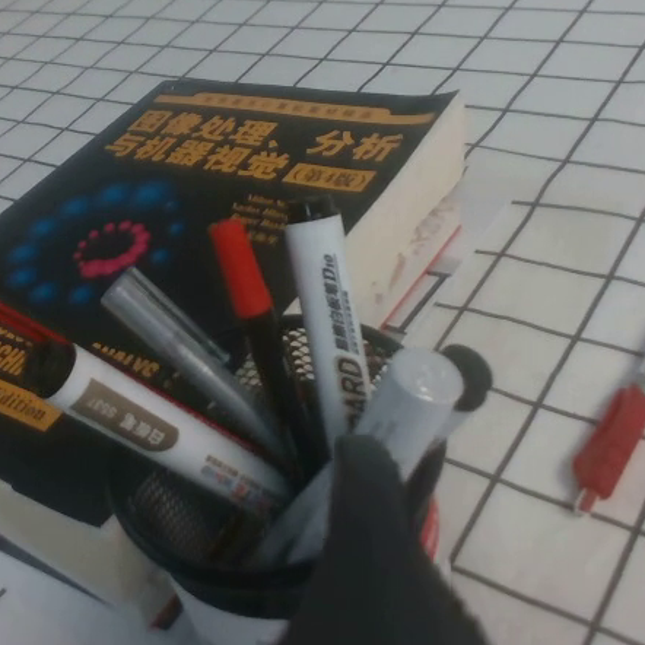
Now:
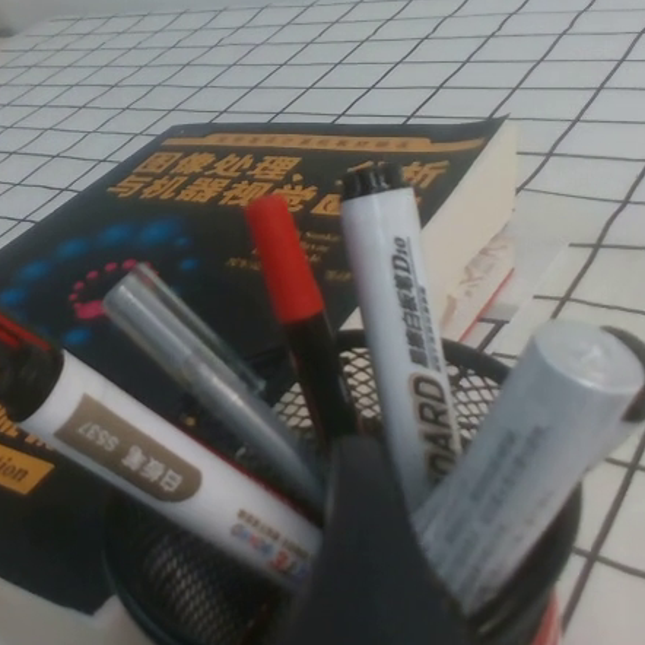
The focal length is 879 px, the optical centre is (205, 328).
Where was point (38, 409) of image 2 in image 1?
[58, 390]
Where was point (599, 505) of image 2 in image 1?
[504, 437]
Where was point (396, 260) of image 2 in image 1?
[325, 272]
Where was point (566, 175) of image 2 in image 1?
[518, 132]
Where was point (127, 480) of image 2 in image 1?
[124, 437]
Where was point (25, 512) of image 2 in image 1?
[44, 446]
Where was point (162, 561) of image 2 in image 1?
[151, 489]
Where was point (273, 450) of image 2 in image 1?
[236, 407]
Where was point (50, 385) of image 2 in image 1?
[66, 374]
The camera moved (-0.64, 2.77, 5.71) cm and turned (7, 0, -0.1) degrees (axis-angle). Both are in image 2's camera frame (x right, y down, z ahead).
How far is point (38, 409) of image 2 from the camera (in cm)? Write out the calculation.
In image 1: (58, 390)
Lens distortion: small
Corrected for the turn = (58, 390) rotated by (-7, 0, 0.1) degrees = (55, 499)
Parallax in y = 499 - 409 = 90 px
Pixels from centre = 499 - 328 = 171 px
Depth = (focal length * move down - pixels from centre * move ahead) / parallax = (879 * 2.77 - 171 * 5.71) / 90 = (2434.83 - 976.41) / 90 = 1458.42 / 90 = 16.2 cm
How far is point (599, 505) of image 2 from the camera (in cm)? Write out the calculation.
In image 1: (504, 437)
Lens distortion: small
Corrected for the turn = (504, 437) rotated by (-7, 0, 0.1) degrees = (511, 549)
Parallax in x = 511 - 599 = -88 px
Pixels from centre = 511 - 205 = 306 px
Depth = (focal length * move right - pixels from centre * move ahead) / parallax = (879 * (-0.64) - 306 * 5.71) / (-88) = (-562.56 - 1747.26) / (-88) = -2309.82 / (-88) = 26.2 cm
